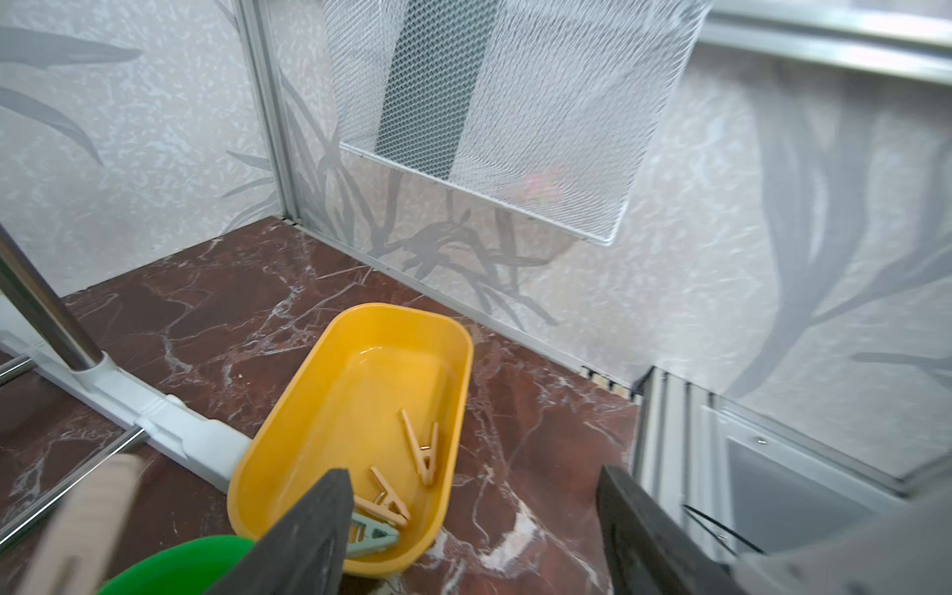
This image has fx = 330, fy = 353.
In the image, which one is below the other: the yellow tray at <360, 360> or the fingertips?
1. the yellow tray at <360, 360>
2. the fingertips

2. the fingertips

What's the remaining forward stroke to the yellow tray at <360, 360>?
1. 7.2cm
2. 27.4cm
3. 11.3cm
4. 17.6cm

2. 27.4cm

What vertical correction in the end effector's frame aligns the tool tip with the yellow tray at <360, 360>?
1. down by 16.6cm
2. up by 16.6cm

1. down by 16.6cm

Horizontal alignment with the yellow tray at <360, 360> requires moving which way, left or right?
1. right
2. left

2. left

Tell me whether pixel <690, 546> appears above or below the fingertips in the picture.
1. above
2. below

2. below

